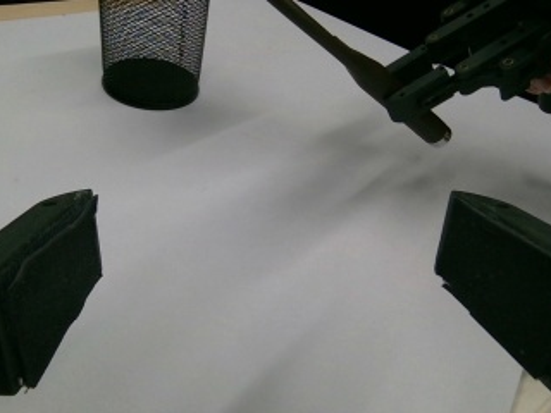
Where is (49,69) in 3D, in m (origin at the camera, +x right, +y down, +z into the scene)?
(-0.194, -0.117, 0.303)

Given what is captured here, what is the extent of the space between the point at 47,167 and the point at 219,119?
140mm

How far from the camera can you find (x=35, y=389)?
13.7 centimetres

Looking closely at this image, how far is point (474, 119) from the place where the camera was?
1.455 feet

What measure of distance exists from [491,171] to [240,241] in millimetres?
268

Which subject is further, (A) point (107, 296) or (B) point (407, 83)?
(B) point (407, 83)

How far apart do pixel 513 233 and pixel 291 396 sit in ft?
0.41

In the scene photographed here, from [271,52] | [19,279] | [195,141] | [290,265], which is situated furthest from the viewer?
[271,52]

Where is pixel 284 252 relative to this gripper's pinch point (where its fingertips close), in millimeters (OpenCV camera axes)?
(5, 25, 112)

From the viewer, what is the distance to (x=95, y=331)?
0.16m

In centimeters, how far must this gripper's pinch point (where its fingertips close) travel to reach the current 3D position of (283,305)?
9.8

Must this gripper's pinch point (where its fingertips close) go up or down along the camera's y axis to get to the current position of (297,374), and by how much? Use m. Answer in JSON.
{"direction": "down", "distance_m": 0.075}

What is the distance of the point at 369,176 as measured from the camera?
30.5 centimetres

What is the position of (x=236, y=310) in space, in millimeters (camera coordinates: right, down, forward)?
(-20, 52, 187)

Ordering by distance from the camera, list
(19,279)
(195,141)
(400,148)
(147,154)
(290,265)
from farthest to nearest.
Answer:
(400,148) → (195,141) → (147,154) → (290,265) → (19,279)

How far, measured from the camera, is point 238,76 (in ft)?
1.24

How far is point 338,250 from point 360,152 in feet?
0.40

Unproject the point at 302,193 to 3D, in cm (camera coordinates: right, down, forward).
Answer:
(1.8, -0.9, 26.8)

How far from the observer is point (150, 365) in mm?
156

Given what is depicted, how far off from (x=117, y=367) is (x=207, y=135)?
0.19 meters

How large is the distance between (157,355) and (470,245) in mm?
133

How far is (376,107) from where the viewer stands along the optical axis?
403 mm

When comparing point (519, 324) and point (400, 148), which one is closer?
point (519, 324)

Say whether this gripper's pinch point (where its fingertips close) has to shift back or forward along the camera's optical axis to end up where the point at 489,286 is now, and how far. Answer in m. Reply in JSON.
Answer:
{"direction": "back", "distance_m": 0.030}

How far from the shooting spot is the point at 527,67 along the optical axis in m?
0.23

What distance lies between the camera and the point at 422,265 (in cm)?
24.6

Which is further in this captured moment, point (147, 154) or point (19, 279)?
point (147, 154)
